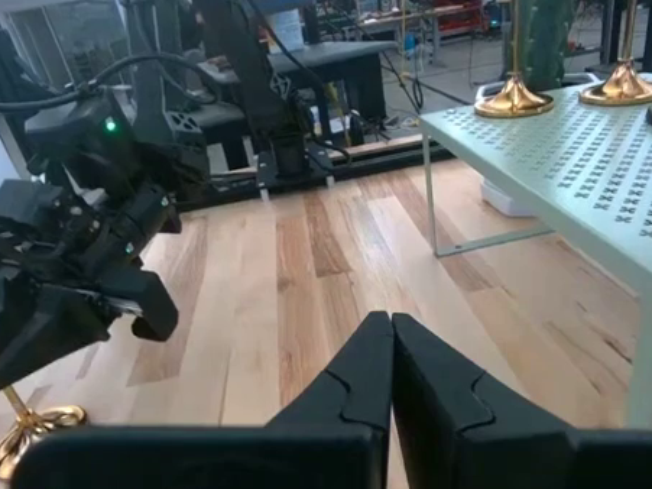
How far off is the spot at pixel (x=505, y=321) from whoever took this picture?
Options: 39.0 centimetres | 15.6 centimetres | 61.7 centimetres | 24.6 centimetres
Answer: 39.0 centimetres
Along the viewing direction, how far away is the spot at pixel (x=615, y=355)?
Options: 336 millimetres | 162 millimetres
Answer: 336 millimetres
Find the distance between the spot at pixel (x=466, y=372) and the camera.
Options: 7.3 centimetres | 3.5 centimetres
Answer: 7.3 centimetres
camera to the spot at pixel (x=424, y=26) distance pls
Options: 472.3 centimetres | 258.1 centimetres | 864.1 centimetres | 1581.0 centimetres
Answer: 472.3 centimetres
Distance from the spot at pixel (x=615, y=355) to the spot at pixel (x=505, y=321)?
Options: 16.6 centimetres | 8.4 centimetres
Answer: 8.4 centimetres
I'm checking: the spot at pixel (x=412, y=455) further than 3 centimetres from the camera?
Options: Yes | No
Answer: Yes
